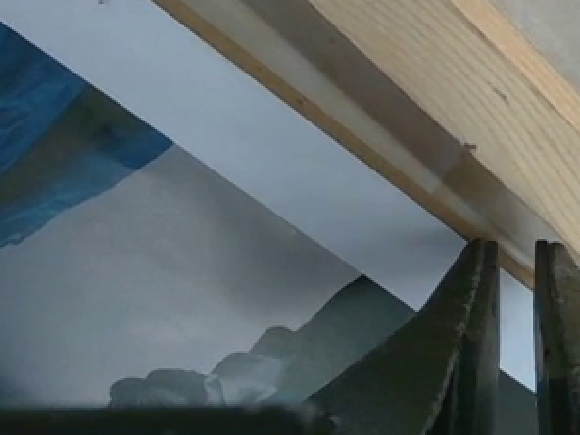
pixel (196, 185) depth estimate:
15 centimeters
Euclidean pixel (551, 206)–pixel (338, 306):
4 centimeters
lens-to-pixel (512, 322) distance:
16 centimeters
true distance pixel (512, 322) to pixel (157, 316):
6 centimeters
depth of pixel (551, 206):
15 centimeters
